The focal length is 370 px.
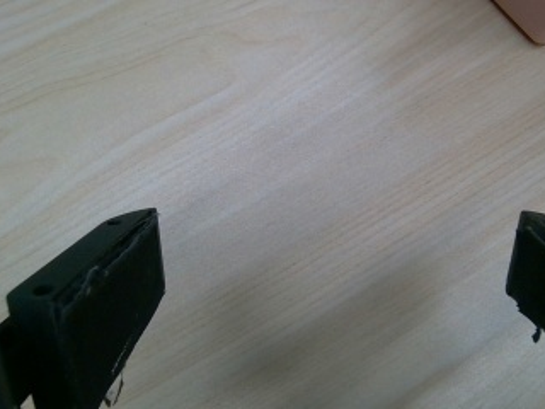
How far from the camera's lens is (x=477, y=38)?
13.9cm

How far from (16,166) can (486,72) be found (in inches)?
7.14

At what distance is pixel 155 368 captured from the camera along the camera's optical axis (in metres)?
0.12

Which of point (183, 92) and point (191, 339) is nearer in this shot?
point (191, 339)

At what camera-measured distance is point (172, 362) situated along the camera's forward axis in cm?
12.1

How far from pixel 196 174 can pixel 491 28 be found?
5.08 inches

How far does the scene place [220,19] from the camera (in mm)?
153

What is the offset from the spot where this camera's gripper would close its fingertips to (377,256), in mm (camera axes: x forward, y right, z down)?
(10, 17, 10)

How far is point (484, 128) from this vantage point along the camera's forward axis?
130mm

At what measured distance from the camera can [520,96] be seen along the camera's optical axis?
0.431 feet

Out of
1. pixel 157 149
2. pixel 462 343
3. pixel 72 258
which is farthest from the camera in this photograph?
pixel 157 149

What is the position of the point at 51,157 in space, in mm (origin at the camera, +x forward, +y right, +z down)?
(144, -82, -17)

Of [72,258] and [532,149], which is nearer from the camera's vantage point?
[72,258]

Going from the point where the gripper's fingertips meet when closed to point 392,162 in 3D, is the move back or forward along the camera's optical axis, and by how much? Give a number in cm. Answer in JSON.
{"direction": "forward", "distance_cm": 1.8}

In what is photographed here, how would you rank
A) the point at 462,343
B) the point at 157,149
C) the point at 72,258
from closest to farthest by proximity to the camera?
the point at 72,258 < the point at 462,343 < the point at 157,149

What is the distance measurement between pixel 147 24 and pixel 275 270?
114mm

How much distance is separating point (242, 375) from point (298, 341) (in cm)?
2.1

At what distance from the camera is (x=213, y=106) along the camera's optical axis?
0.469 feet

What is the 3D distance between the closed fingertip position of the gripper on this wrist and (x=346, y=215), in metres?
0.02

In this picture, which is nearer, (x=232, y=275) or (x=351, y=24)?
(x=232, y=275)

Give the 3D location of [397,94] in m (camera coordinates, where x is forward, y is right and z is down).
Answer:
(0.137, 0.048, -0.042)

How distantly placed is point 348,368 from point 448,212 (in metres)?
0.06

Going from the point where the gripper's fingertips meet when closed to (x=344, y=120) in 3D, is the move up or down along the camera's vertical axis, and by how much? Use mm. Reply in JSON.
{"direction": "up", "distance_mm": 39}

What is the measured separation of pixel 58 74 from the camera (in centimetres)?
15.4

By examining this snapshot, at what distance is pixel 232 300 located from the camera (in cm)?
12.4

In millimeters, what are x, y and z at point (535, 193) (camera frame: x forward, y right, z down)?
(122, 92, -4)
